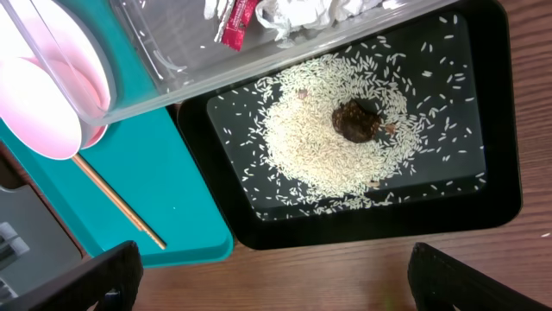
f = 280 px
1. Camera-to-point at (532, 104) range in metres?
0.223 m.
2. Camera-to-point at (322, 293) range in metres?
0.388 m.
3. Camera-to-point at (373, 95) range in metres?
0.252 m.
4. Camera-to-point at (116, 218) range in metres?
0.442 m.
